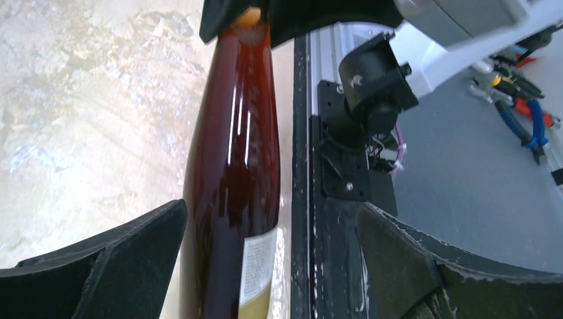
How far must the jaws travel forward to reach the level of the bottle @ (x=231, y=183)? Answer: ~0.019 m
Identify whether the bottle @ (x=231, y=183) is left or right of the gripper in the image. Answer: left
